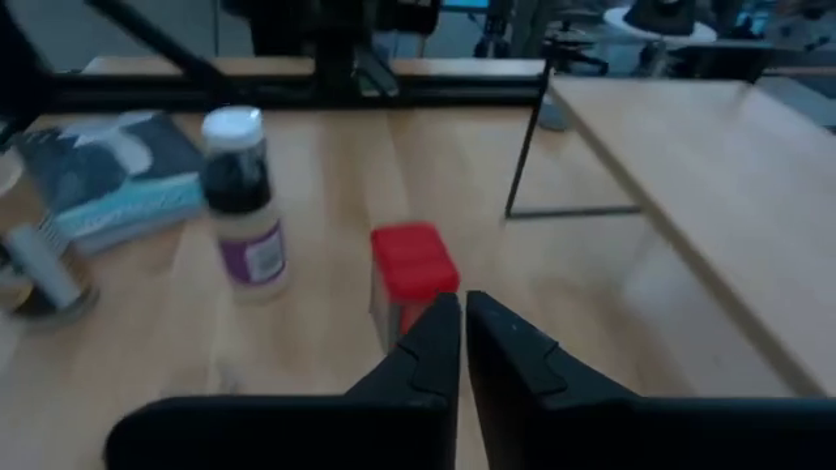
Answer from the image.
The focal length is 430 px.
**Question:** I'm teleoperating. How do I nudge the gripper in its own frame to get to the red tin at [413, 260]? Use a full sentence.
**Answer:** It's 1.6 centimetres to the left, 5.5 centimetres down and 15.5 centimetres forward.

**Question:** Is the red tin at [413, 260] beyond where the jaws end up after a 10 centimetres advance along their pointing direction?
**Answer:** Yes.

